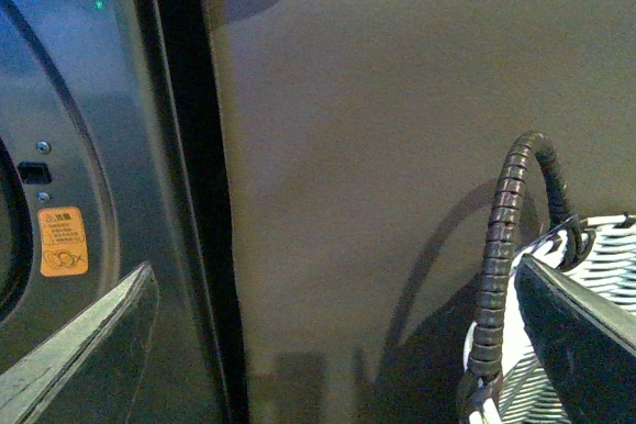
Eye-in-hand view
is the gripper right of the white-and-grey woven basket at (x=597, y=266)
no
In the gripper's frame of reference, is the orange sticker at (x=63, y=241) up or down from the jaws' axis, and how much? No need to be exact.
down by 13 cm
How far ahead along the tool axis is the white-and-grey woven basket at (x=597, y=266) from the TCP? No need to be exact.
around 14 cm
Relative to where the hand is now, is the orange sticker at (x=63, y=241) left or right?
left
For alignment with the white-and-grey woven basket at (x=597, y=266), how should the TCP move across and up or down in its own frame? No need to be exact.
right by 20 cm, down by 13 cm
